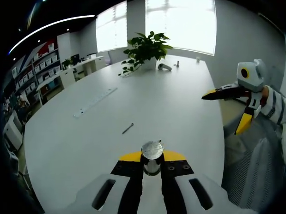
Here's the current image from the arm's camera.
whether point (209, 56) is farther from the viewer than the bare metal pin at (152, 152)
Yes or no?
Yes

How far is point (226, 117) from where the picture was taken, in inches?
It's roughly 49.2 in from the lens.

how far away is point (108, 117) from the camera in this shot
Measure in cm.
Approximately 36.7 cm.

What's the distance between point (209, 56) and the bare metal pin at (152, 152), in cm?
They're about 243.1 cm apart.

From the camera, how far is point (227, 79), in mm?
Estimated at 1581 mm.

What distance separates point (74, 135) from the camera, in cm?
It's 29.5 cm away.

